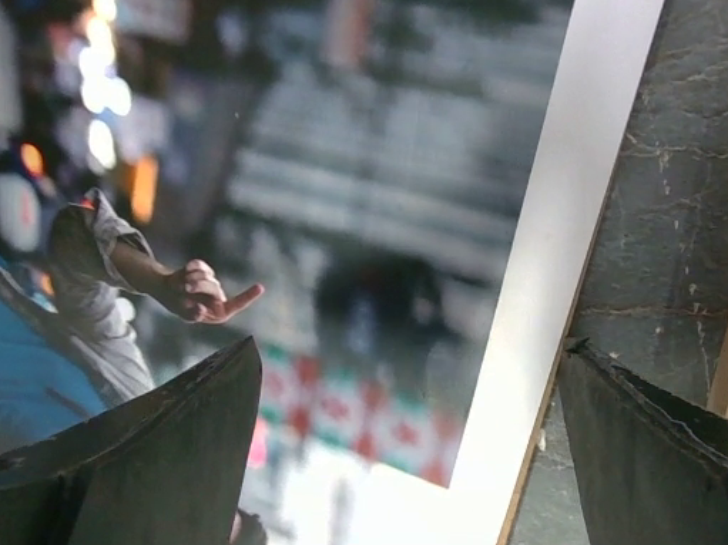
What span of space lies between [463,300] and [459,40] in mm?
62

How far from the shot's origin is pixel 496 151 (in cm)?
14.2

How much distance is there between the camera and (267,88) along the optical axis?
16.1cm

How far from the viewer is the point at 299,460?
0.19 m

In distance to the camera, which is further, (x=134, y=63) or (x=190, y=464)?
(x=134, y=63)

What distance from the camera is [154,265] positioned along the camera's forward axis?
193 millimetres

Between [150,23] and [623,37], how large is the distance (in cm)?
12.1

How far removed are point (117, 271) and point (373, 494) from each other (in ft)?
0.35

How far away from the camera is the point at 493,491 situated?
0.17 meters

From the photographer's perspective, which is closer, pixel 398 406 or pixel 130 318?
pixel 398 406

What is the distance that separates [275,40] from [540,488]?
0.14 m

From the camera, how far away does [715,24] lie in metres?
0.12

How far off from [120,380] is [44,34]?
4.31 inches

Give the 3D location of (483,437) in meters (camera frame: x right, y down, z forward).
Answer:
(0.032, 0.045, 0.163)

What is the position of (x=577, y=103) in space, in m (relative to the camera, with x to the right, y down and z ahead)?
(0.047, -0.037, 0.132)

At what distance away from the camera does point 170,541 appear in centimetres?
9.7

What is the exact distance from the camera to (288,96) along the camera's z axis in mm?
160

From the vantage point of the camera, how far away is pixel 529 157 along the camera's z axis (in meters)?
0.14

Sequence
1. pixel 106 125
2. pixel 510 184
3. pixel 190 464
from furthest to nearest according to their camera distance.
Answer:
pixel 106 125
pixel 510 184
pixel 190 464

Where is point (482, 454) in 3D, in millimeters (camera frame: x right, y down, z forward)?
(32, 50, 165)

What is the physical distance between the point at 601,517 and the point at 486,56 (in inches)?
3.91

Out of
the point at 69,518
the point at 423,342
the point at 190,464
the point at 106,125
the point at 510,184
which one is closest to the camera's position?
the point at 69,518

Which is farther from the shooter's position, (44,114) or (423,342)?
(44,114)
